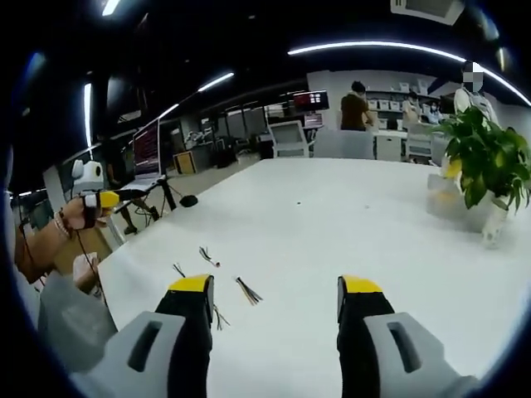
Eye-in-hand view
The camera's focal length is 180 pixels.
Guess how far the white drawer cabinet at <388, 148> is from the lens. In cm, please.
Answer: Around 218.6 cm.
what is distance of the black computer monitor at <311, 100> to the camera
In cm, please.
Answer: Around 280.1 cm.
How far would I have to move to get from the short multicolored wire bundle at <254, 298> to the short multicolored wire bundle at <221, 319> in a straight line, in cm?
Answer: Around 6.8 cm.
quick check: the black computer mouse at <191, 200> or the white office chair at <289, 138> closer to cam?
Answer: The black computer mouse.
